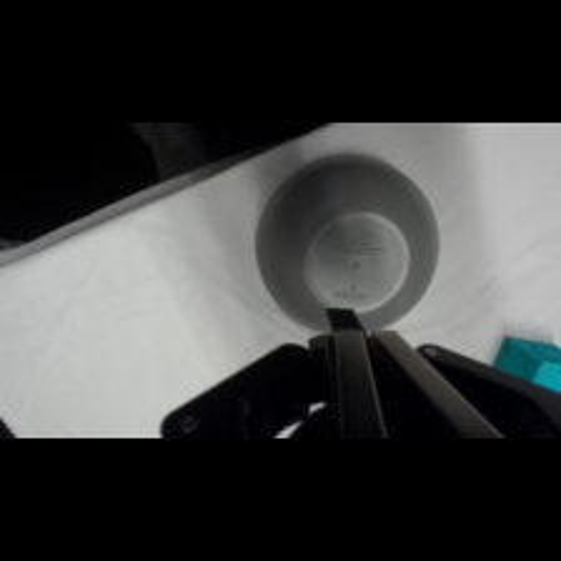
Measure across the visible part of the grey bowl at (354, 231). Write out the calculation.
Actual size ≈ 15.7 cm
Opposite edges: (259, 242), (437, 242)
Size in pixels = 437 − 259 = 178 px
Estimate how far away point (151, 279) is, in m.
0.312
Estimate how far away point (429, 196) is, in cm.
28.2
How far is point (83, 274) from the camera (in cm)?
31.2
